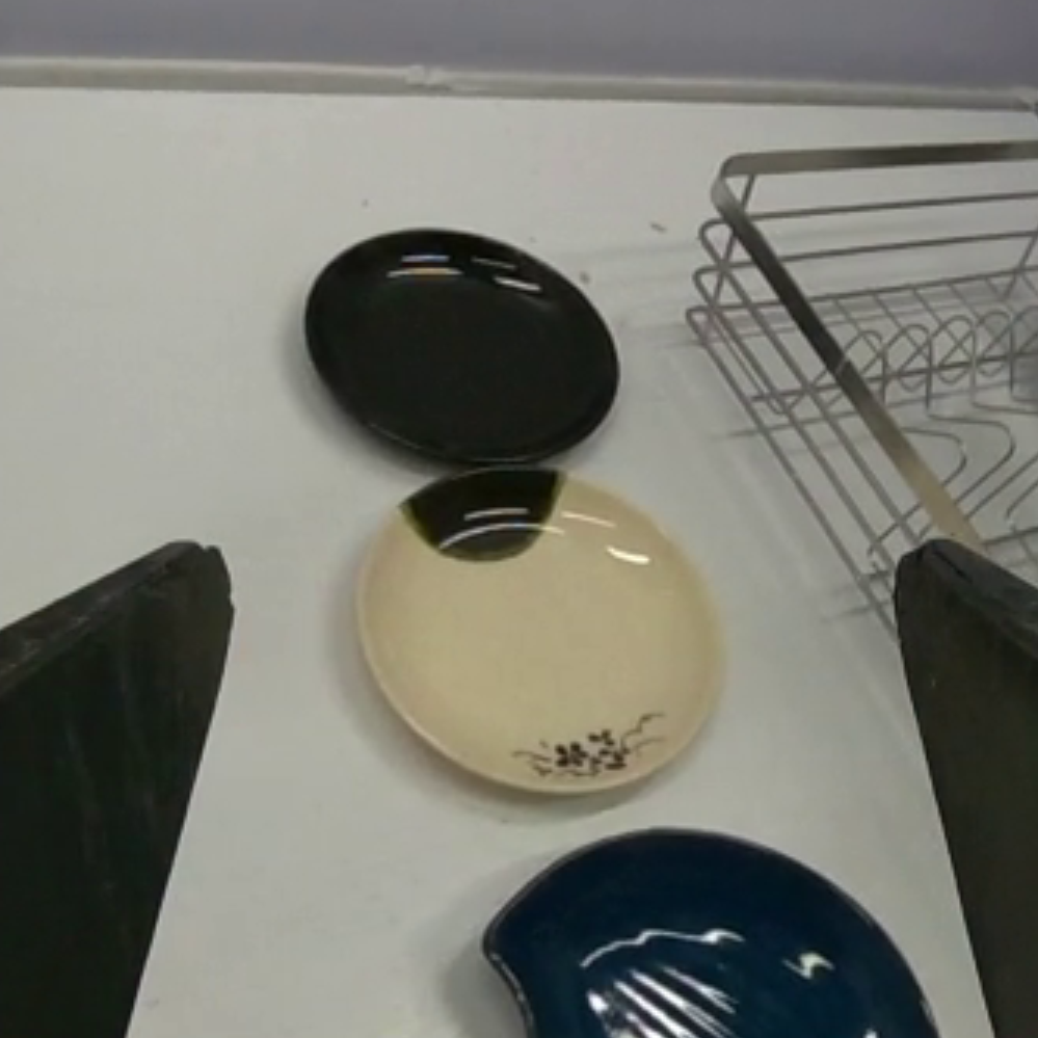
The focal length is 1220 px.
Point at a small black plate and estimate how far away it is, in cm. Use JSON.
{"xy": [453, 341], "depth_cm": 58.8}
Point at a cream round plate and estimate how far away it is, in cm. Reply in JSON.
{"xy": [534, 628], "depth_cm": 50.2}
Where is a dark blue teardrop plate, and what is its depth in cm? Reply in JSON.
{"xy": [715, 1005], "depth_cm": 40.4}
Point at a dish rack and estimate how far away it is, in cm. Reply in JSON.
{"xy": [874, 319], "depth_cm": 71.3}
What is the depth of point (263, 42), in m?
0.697
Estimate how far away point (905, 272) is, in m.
0.756
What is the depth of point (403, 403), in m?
0.552
